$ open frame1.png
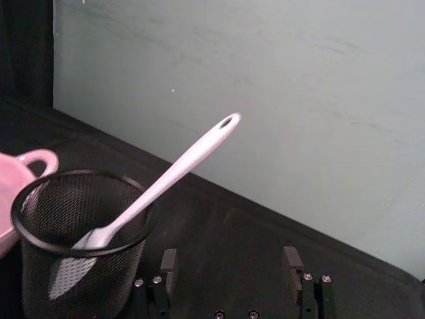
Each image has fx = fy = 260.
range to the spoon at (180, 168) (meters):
0.19
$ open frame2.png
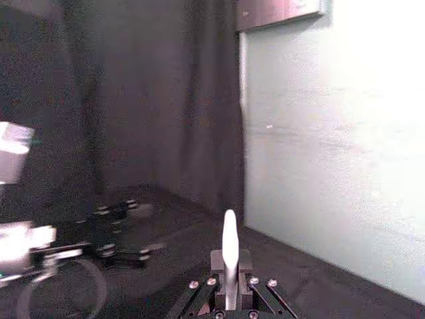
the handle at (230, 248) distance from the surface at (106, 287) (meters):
0.34
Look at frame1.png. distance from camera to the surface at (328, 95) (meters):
0.62
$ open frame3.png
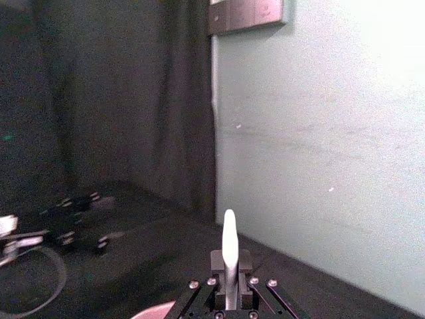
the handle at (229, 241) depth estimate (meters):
0.15
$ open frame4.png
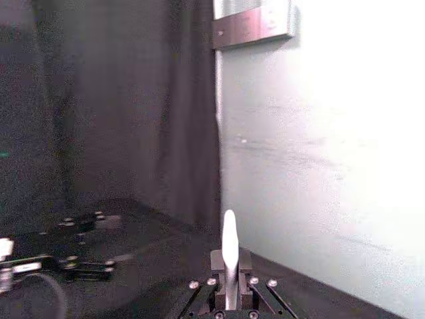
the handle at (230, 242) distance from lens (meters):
0.15
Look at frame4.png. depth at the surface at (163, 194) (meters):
0.90
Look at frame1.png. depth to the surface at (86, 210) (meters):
0.22
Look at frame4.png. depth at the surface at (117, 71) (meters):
0.75
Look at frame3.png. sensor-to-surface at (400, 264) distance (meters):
0.63
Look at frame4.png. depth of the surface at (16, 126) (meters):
0.64
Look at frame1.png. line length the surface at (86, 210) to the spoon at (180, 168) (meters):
0.10
